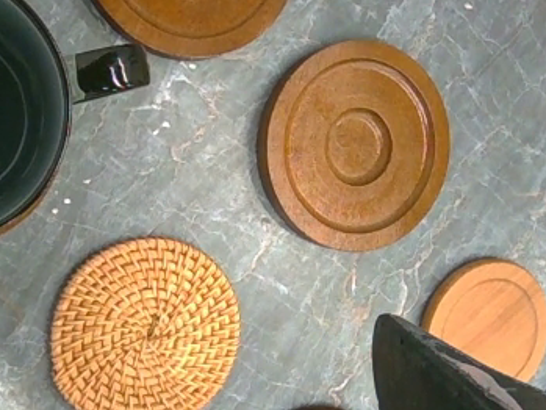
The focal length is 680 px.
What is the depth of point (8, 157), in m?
0.297
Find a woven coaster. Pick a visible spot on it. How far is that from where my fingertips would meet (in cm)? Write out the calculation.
Where the fingertips would meet: pixel (173, 331), depth ≈ 14.9 cm
Woven coaster: pixel (146, 321), depth ≈ 33.6 cm
Ahead = object depth − fingertip depth = 33.6 − 14.9 = 18.7 cm
Right of the fingertips ≈ -1.6 cm
Down from the fingertips ≈ 1.9 cm
Total distance = √(ahead² + right² + down²) = √(18.7² + (-1.6)² + 1.9²) = 18.9 cm
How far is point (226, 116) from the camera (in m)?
0.340
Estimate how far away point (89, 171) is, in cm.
32.4
